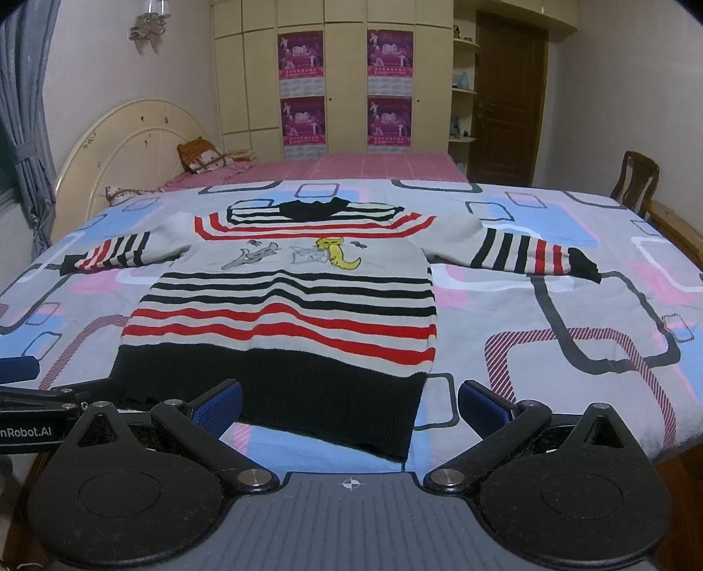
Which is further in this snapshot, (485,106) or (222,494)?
(485,106)

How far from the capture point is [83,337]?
0.368 meters

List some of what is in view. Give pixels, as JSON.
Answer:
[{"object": "wooden chair", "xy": [635, 180]}]

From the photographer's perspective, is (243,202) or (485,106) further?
(485,106)

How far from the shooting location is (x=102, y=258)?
549 mm

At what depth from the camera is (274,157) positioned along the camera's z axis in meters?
2.751

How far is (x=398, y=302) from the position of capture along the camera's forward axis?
1.390ft

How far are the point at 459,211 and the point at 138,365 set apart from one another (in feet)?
2.244

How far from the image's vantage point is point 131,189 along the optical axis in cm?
137.8

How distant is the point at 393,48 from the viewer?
6.986ft

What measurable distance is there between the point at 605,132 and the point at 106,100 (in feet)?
11.818

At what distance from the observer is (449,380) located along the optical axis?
12.78 inches

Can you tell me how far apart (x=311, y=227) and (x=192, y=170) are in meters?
1.878

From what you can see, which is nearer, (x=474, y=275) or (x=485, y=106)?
(x=474, y=275)

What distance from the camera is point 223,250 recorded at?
1.815ft

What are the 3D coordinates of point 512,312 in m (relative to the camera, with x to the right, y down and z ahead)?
(0.218, 0.012, 0.408)

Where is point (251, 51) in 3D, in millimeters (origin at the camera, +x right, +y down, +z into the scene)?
(-864, -2196, 2125)

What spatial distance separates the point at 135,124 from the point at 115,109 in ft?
0.650
